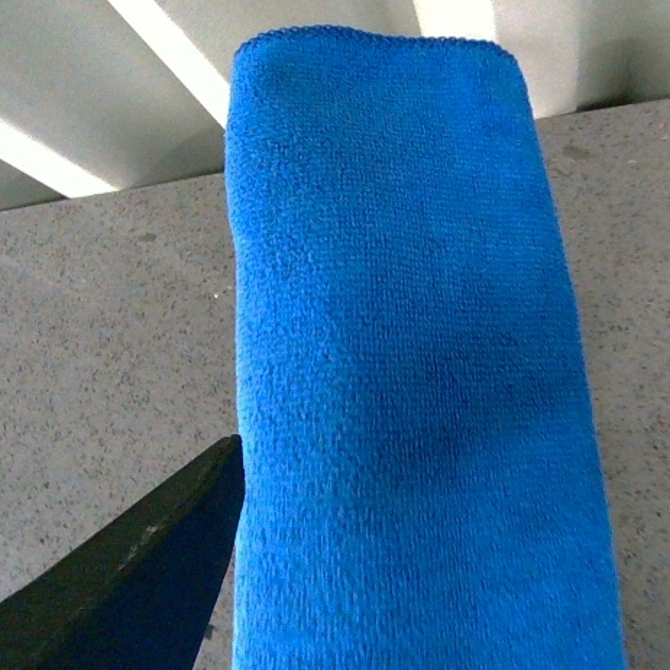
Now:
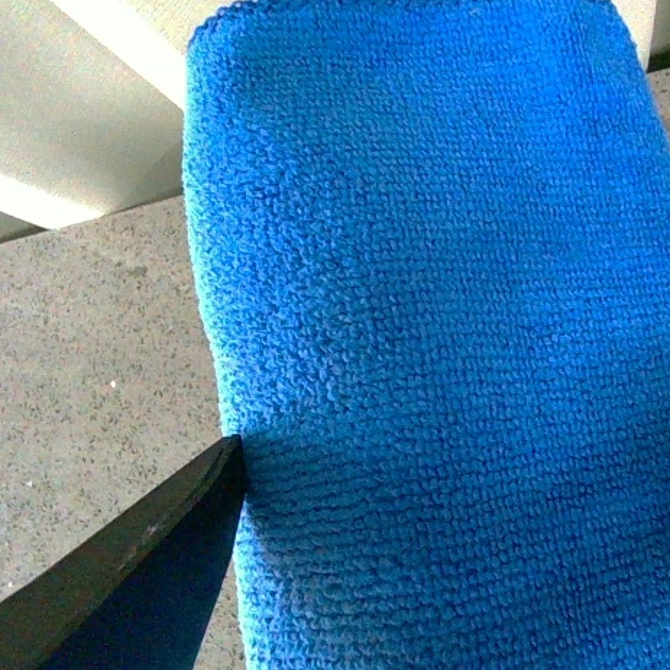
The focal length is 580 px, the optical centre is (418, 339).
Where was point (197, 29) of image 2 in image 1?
[242, 44]
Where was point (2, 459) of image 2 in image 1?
[11, 386]
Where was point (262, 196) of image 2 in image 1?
[278, 146]
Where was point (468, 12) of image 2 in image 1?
[417, 53]
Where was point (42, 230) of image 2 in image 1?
[65, 198]
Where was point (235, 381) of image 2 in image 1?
[250, 252]
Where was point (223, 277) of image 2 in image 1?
[248, 192]
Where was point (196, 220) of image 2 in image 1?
[232, 159]
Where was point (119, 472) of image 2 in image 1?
[116, 400]
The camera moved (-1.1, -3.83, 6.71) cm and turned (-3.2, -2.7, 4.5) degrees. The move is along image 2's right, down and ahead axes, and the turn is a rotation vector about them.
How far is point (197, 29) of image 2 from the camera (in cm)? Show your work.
Same point in image 1: (242, 44)
Lens distortion: small
Corrected for the turn = (242, 44) rotated by (3.2, 2.7, -4.5) degrees = (243, 21)
Disparity in x = 243 - 197 = 46 px
Pixels from centre = 243 - 418 = -175 px
Depth = (focal length * move right - pixels from centre * move ahead) / disparity = (580 * (-1.1) - (-175) * 6.71) / 46 = (-638 - (-1174.25)) / 46 = 536.25 / 46 = 11.7 cm
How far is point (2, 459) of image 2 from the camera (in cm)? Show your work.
Same point in image 1: (11, 386)
Lens distortion: small
Corrected for the turn = (11, 386) rotated by (3.2, 2.7, -4.5) degrees = (56, 382)
Disparity in y = 382 - 459 = -77 px
Pixels from centre = 382 - 339 = 43 px
Depth = (focal length * move down - pixels from centre * move ahead) / disparity = (580 * (-3.83) - 43 * 6.71) / (-77) = (-2221.4 - 288.53) / (-77) = -2509.93 / (-77) = 32.6 cm
